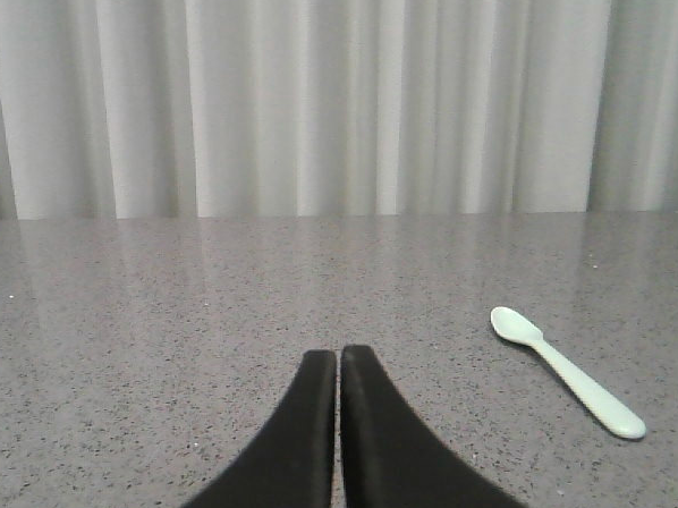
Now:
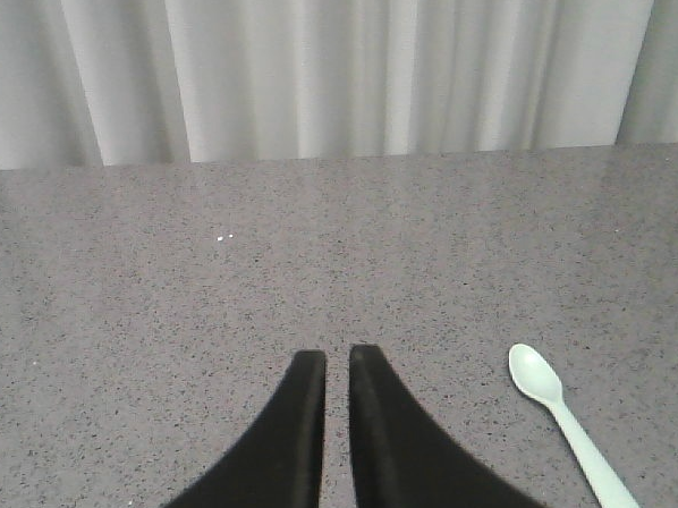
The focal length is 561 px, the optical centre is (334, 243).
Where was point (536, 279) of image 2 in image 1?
[517, 280]
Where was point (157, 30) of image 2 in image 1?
[179, 102]
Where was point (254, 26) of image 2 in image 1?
[263, 102]
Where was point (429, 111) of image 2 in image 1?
[415, 180]
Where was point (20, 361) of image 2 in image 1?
[20, 322]
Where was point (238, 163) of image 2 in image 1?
[241, 218]
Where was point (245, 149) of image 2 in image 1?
[248, 211]
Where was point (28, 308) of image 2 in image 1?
[33, 293]
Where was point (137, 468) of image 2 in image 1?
[125, 385]
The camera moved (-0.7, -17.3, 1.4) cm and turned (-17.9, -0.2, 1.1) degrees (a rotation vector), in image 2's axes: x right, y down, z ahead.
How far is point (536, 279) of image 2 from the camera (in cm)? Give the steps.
In image 1: (517, 280)
Lens distortion: small
With the camera's turn undone = (517, 280) rotated by (17.9, 0.2, -1.1) degrees = (524, 98)
Disparity in y = 98 - 279 = -181 px
Pixels from centre = 98 - 243 = -145 px
Depth = (focal length · move down - pixels from centre · move ahead) / disparity = (561 · (-17.3) - (-145) · 1.4) / (-181) = (-9705.3 - (-203)) / (-181) = -9502.3 / (-181) = 52.5 cm
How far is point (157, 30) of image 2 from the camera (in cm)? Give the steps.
In image 1: (179, 102)
Lens distortion: small
With the camera's turn undone = (179, 102) rotated by (17.9, 0.2, -1.1) degrees = (154, -104)
Disparity in y = -104 - 30 = -134 px
Pixels from centre = -104 - 243 = -347 px
Depth = (focal length · move down - pixels from centre · move ahead) / disparity = (561 · (-17.3) - (-347) · 1.4) / (-134) = (-9705.3 - (-485.8)) / (-134) = -9219.5 / (-134) = 68.8 cm
